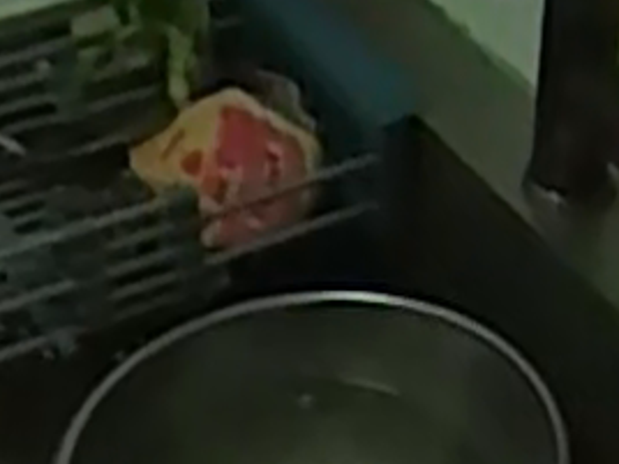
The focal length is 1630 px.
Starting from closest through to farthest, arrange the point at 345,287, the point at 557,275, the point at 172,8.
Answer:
the point at 557,275 < the point at 345,287 < the point at 172,8

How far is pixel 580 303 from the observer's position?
838 mm

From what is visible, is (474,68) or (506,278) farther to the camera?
(474,68)

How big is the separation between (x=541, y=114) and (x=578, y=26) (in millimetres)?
79

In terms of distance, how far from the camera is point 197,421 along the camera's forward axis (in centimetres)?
93.6

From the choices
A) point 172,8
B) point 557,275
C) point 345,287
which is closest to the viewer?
point 557,275

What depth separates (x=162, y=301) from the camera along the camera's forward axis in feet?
3.078

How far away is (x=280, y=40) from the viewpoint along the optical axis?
3.520 ft

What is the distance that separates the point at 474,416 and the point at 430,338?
4.9cm

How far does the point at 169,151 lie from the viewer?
3.190 feet

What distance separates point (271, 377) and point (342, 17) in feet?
0.830

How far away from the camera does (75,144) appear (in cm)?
101.8

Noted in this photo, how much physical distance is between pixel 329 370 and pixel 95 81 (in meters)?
0.257

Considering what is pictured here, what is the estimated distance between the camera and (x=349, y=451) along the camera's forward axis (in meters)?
0.919

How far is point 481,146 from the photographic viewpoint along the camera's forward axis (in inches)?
40.68

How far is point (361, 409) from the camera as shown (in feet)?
3.023

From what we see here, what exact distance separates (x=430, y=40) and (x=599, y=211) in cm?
21.7

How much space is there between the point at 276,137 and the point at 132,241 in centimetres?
10.8

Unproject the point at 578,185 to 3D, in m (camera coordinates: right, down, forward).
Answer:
(0.144, -0.024, 0.864)

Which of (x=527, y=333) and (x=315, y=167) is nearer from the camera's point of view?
(x=527, y=333)

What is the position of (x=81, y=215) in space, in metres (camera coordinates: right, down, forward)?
(-0.127, -0.009, 0.930)

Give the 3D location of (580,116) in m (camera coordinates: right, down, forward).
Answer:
(0.142, -0.060, 0.844)

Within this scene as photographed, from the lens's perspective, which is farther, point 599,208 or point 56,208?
point 56,208
